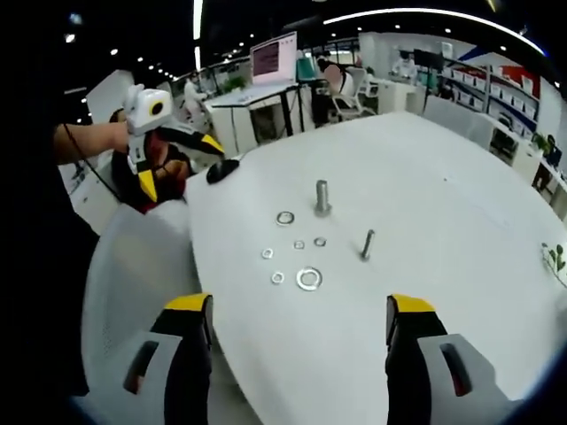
**So how far away from us is the spot at pixel (321,100) in this picture in metres?**
Approx. 1.992 m.

**distance the spot at pixel (321,100) and the spot at pixel (326,96)
[metres]**
Approx. 0.087 m.

**Straight-line distance, the spot at pixel (423,91) to the spot at pixel (321,151) in metres?**
Approx. 3.903 m.

**If you measured straight from the spot at pixel (155,303) to the spot at pixel (305,197) with a ruler, what would you get in metres?**
Approx. 0.327 m.

